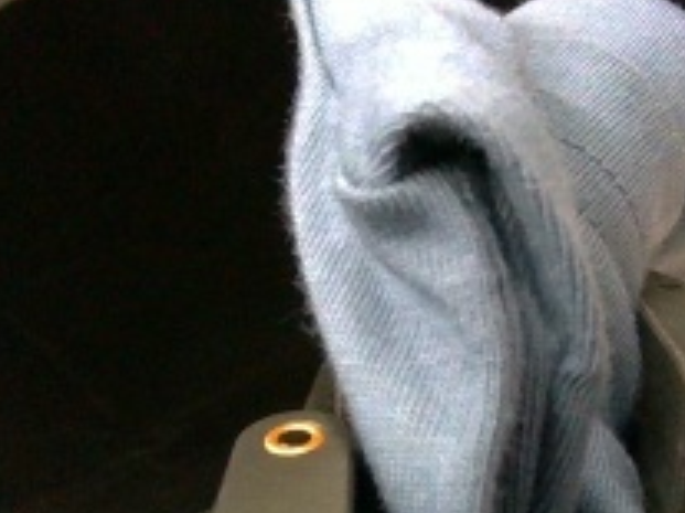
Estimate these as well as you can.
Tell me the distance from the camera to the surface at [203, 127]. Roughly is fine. 93 centimetres
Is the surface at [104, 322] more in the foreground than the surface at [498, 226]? nope
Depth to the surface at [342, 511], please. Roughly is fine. 6 centimetres
